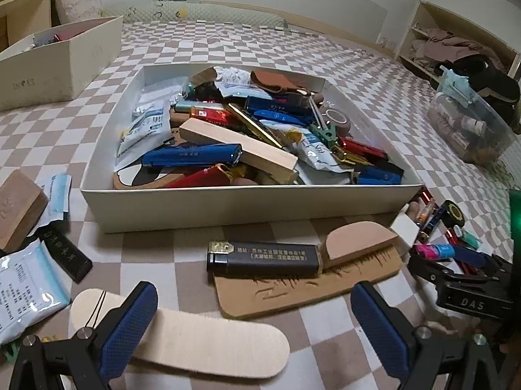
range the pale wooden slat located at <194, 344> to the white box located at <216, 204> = 8.9 centimeters
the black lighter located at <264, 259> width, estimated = 2.4 centimeters
